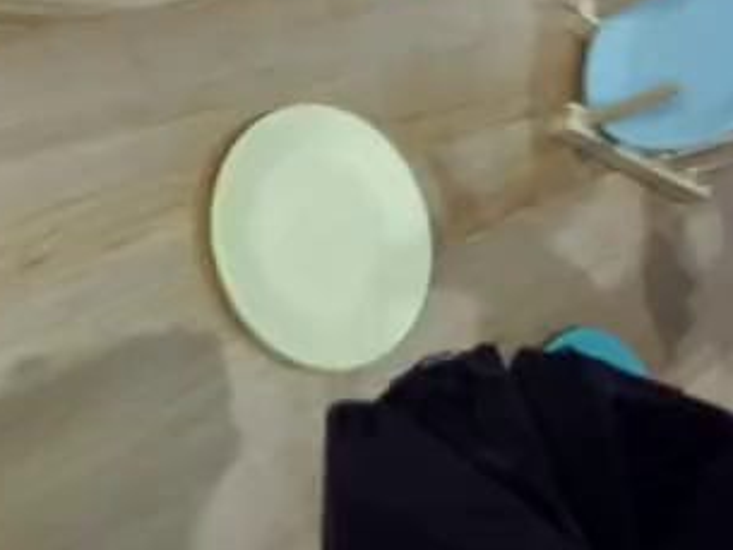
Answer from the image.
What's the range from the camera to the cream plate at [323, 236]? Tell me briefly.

From the lens, the cream plate at [323, 236] is about 0.384 meters away.

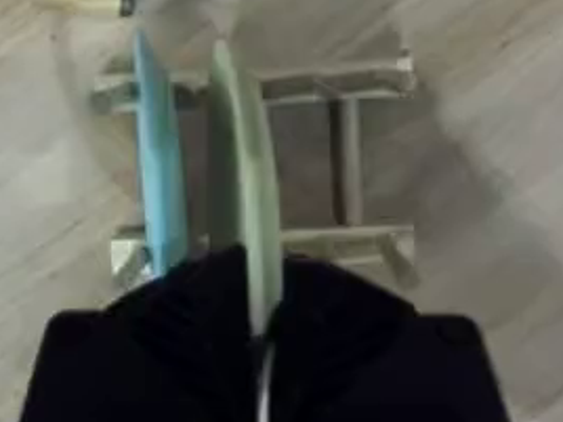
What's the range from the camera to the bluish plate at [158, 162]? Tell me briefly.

From the lens, the bluish plate at [158, 162] is about 0.221 meters away.

